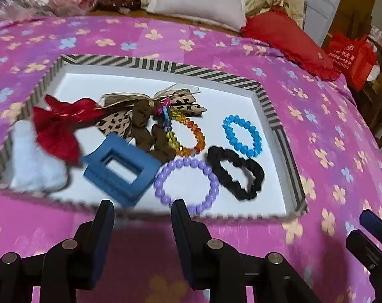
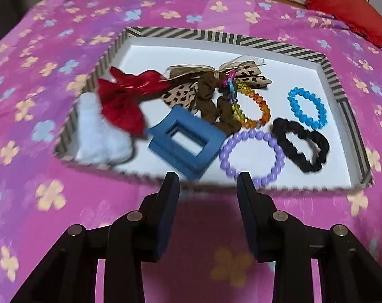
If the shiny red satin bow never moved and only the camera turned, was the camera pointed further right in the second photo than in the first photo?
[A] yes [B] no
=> B
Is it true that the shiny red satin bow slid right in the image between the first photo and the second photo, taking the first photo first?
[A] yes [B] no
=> A
